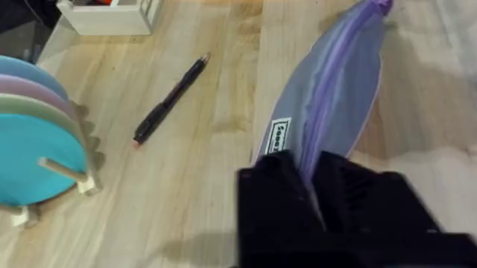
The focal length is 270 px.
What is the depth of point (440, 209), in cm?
24.3
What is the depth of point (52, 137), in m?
0.233
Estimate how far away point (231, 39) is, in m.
0.362
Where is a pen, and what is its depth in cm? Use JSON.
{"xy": [171, 100], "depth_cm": 32.1}
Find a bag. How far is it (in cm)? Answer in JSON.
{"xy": [327, 97], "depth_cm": 19.2}
